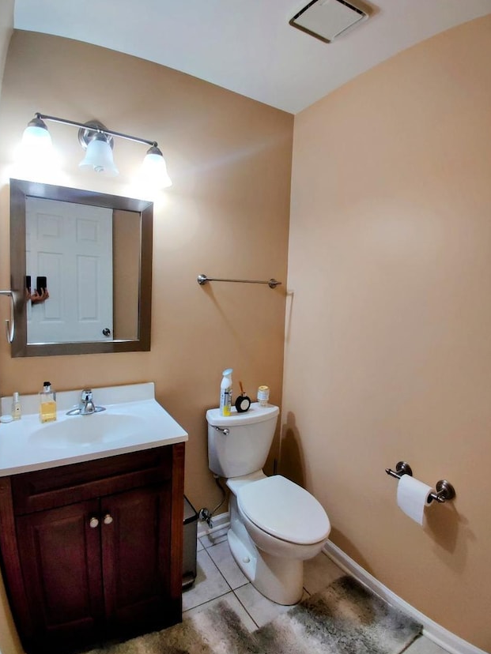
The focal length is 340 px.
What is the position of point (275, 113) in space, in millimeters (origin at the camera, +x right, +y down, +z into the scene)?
(178, -1269, 1978)

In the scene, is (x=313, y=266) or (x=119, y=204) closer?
(x=119, y=204)

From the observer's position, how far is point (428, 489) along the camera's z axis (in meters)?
1.33

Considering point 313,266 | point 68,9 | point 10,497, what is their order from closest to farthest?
1. point 10,497
2. point 68,9
3. point 313,266

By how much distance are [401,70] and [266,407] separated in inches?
68.8

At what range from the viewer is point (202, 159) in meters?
1.77

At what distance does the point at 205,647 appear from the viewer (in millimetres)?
1329

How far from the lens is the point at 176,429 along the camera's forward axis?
136 centimetres

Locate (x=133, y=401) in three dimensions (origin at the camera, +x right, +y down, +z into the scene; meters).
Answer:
(-0.55, 0.37, 1.65)

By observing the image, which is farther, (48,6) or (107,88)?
(107,88)

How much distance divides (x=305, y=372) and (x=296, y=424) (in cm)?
35

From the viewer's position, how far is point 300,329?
2.05 meters

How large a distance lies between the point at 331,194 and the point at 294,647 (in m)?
2.07

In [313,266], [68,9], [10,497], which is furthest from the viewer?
[313,266]

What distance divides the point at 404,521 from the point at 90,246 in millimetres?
1869

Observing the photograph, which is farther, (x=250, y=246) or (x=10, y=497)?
(x=250, y=246)

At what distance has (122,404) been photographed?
1.62m

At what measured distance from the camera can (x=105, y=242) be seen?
1.56 metres

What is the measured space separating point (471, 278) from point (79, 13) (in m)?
1.81

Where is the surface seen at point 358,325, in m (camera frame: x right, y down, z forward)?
(0.57, -0.01, 1.69)

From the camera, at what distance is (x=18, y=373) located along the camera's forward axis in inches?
55.4

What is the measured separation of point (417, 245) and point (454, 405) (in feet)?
2.20

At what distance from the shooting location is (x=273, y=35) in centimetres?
140
